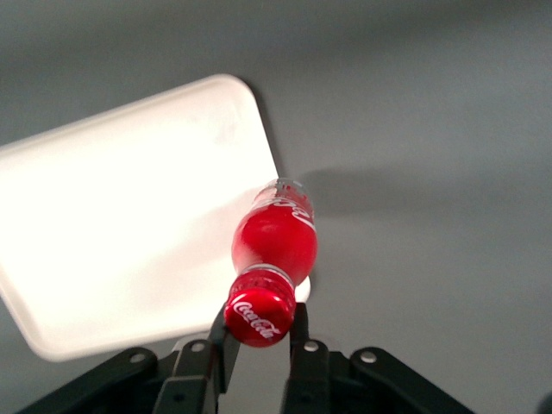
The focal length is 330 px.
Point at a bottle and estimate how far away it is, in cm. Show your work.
Location: (274, 245)
Endpoints: (232, 255), (310, 270)
Apparent size = sqrt((310 - 232)**2 + (270 - 255)**2) = 79 px
Physical size ~ 4.3 cm
Depth = focal length * physical size / apparent size = 330 * 4.3 / 79 = 18.0 cm
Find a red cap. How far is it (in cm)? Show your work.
Location: (260, 310)
Endpoints: (250, 345), (272, 267)
Apparent size = sqrt((272 - 250)**2 + (345 - 267)**2) = 81 px
Physical size ~ 3.2 cm
Depth = focal length * physical size / apparent size = 330 * 3.2 / 81 = 13.0 cm
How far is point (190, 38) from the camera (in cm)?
32.2
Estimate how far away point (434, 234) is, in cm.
36.2
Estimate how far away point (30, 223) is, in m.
0.387
